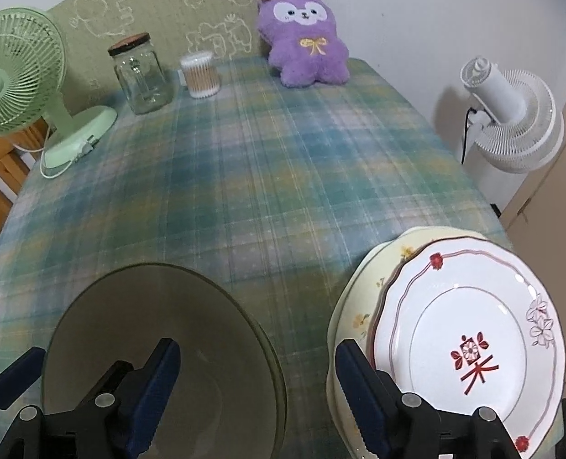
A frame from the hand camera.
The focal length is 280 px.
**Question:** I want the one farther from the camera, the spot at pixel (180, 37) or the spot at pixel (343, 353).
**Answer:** spot at pixel (180, 37)

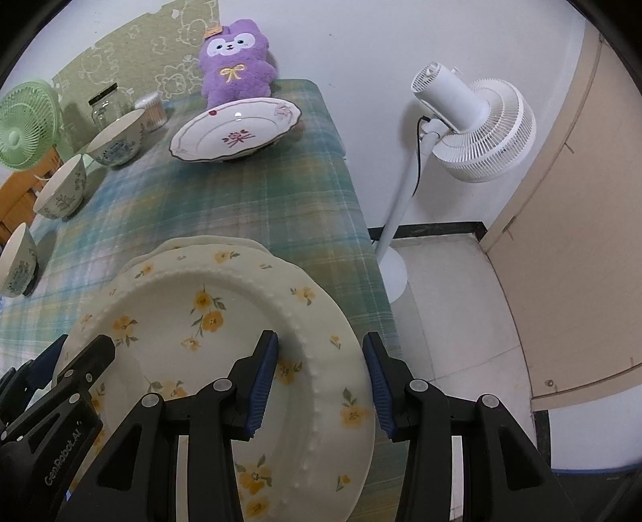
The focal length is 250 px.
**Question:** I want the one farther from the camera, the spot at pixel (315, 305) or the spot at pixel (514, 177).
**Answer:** spot at pixel (514, 177)

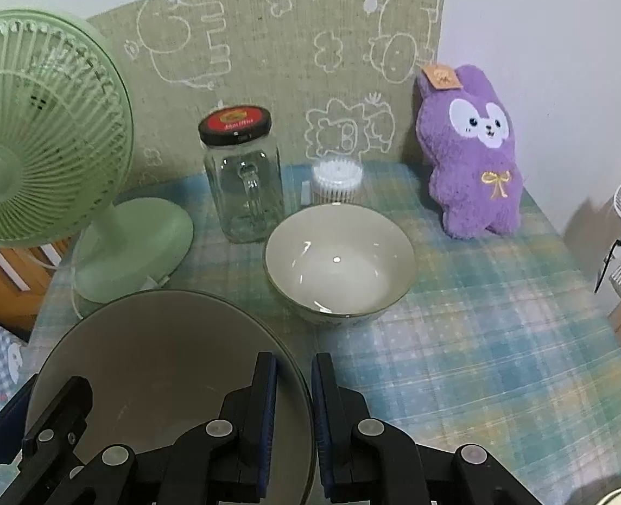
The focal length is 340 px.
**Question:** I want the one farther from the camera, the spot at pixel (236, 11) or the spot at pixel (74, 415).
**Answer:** spot at pixel (236, 11)

